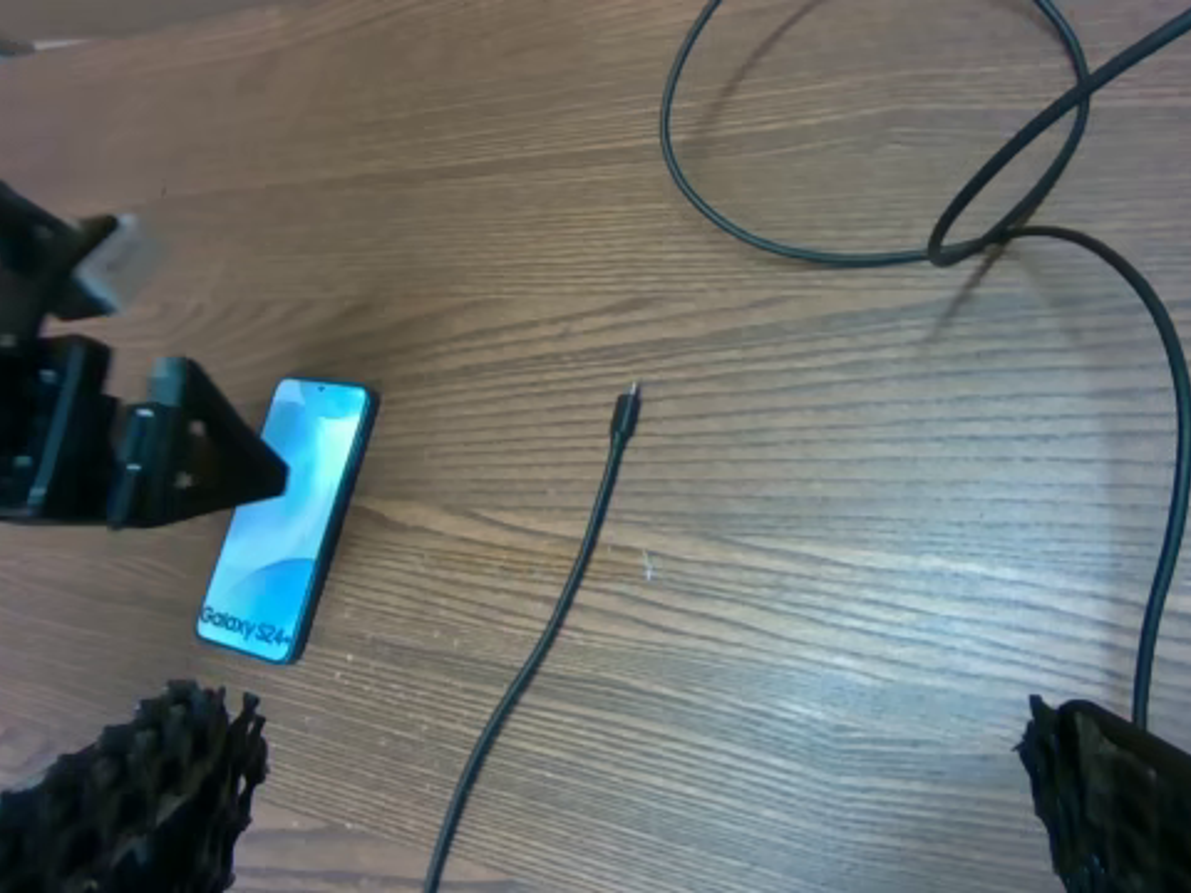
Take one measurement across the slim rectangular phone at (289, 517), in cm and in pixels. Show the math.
Physical size: about 15.5 cm
Edges: (245, 650), (334, 382)
Size in pixels = sqrt((334 - 245)^2 + (650 - 382)^2) = 282 px
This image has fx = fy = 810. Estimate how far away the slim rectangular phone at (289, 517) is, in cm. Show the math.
Distance from the camera = focal length * physical size / size in pixels = 810 * 15.5 / 282 = 44.5 cm
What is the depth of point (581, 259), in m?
0.441
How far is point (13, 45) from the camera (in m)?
0.807
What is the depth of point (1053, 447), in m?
0.329
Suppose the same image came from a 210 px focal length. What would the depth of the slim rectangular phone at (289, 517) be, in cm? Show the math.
Distance from the camera = focal length * physical size / size in pixels = 210 * 15.5 / 282 = 11.5 cm
